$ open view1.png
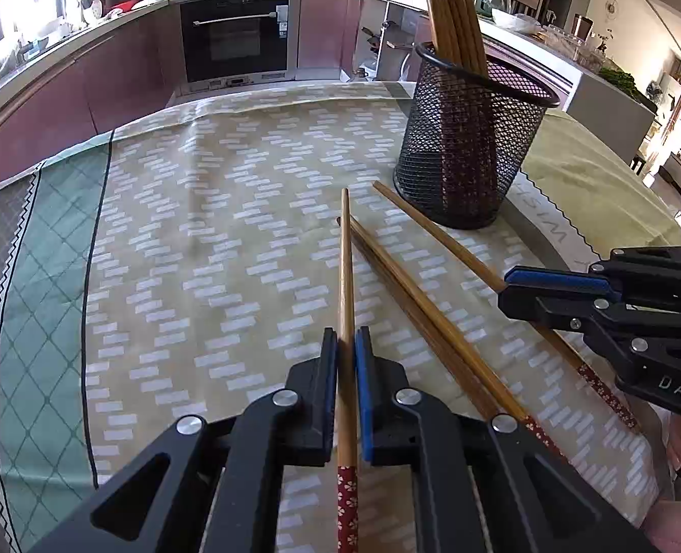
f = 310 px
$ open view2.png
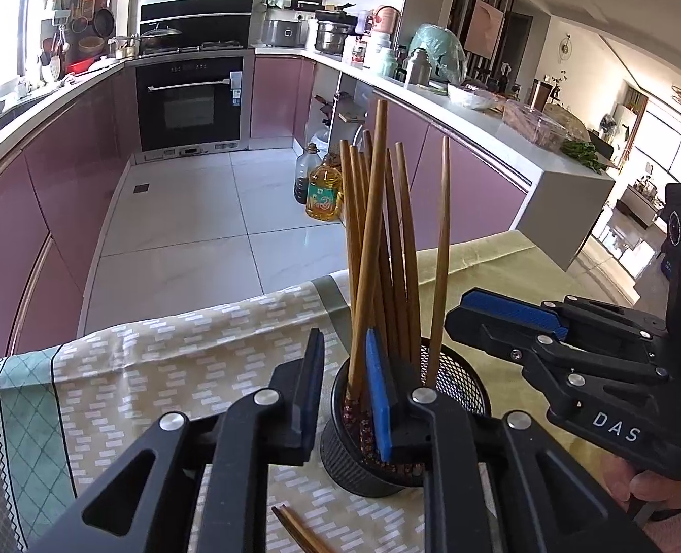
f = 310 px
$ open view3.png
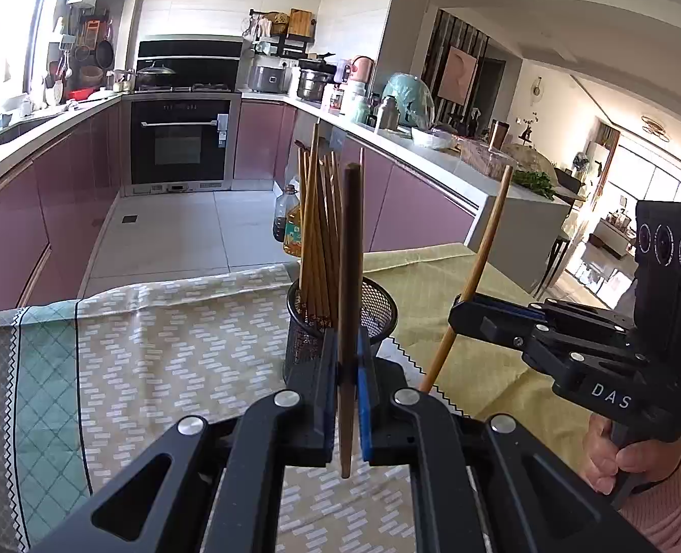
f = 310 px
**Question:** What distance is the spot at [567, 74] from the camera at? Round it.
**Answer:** 3.43 metres.

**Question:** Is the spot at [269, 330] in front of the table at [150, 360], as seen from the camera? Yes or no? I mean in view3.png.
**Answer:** No.

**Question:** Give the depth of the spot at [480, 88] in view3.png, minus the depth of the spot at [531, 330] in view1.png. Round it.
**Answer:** 3.20 metres.

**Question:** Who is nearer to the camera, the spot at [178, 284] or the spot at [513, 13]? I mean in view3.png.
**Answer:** The spot at [178, 284].

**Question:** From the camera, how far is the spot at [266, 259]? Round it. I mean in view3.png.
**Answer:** 1.70 metres.

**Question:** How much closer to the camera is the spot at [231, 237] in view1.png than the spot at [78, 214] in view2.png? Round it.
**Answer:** 0.77 metres.

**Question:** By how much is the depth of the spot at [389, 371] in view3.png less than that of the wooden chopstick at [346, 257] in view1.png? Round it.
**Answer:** 0.05 metres.

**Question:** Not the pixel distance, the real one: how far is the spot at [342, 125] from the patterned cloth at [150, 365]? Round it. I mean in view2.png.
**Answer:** 1.58 metres.

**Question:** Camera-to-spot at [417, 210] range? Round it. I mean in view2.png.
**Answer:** 1.03 metres.

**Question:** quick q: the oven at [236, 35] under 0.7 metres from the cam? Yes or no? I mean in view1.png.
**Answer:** No.

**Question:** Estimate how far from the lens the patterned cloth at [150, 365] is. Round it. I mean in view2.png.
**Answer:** 0.21 metres.

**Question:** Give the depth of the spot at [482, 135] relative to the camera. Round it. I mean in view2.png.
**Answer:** 0.67 metres.

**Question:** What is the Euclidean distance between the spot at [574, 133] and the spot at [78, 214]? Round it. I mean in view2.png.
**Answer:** 2.89 metres.

